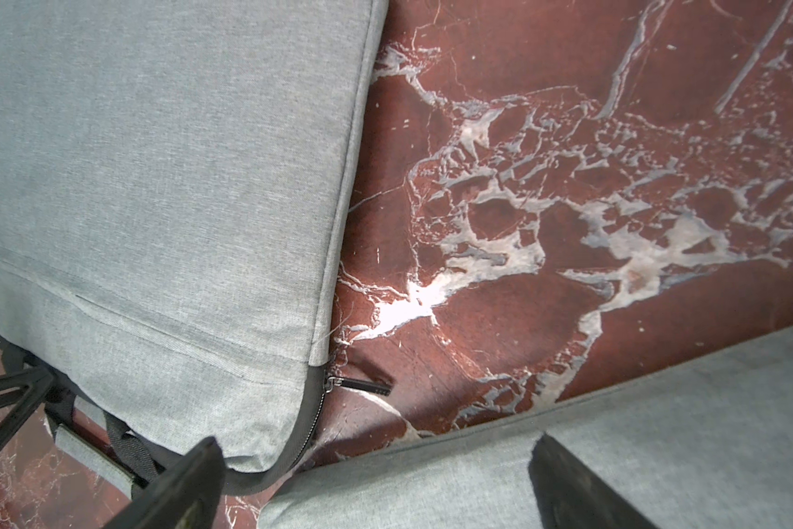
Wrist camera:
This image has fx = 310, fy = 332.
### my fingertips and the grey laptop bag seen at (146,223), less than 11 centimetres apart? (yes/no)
No

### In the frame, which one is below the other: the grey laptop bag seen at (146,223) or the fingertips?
The fingertips

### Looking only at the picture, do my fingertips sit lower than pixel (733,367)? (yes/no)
Yes

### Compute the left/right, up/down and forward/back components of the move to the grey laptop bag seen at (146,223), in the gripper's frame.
Left by 14.8 centimetres, up by 2.6 centimetres, forward by 12.9 centimetres

